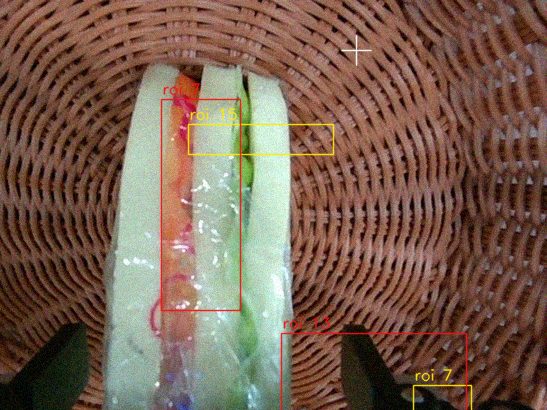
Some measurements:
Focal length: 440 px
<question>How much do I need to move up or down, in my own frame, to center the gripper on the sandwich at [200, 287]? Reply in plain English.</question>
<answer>Approximately 1.3 inches up.</answer>
